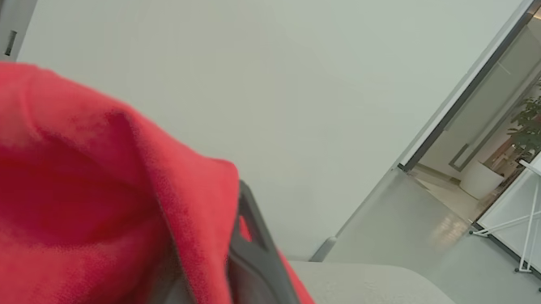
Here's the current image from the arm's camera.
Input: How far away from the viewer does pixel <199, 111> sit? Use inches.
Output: About 28 inches
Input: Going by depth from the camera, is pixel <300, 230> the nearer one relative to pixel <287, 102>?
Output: No
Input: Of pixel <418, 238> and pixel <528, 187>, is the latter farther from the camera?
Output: Yes
